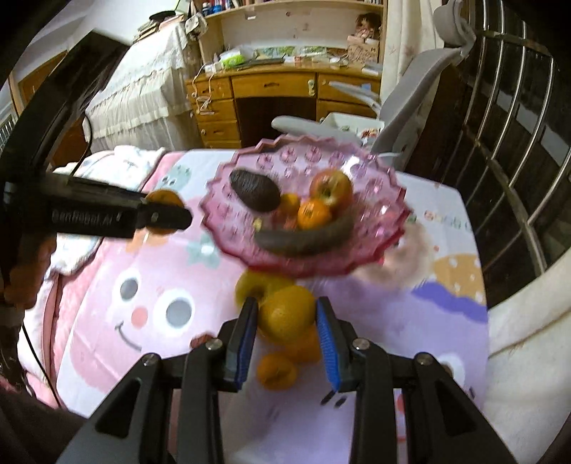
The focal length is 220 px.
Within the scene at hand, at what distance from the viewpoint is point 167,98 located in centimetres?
102.8

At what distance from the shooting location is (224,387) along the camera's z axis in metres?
0.061

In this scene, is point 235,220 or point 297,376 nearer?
point 297,376

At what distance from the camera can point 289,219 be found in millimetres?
308

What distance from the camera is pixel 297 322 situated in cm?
10.7

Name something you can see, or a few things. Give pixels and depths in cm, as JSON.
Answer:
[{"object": "bowl", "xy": [382, 199], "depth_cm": 28.3}, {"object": "yellow fruit", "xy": [251, 287], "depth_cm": 21.0}, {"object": "wooden desk", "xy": [271, 89], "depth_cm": 96.4}, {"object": "smaller yellowish orange", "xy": [287, 315], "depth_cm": 10.8}]

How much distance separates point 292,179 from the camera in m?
0.362

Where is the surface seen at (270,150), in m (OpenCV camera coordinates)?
(-0.027, -0.165, 0.351)

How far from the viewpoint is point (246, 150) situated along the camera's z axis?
336 millimetres

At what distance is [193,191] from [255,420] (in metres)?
0.393

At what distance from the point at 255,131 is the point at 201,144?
434 millimetres

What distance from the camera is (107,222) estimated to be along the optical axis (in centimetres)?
7.6

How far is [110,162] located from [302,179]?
3.554ft

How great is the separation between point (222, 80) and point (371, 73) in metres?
0.818

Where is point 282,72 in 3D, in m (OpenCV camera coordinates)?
(-0.023, -0.897, 0.872)

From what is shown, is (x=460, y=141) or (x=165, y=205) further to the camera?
(x=460, y=141)

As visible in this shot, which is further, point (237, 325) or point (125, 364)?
point (125, 364)

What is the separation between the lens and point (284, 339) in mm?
110
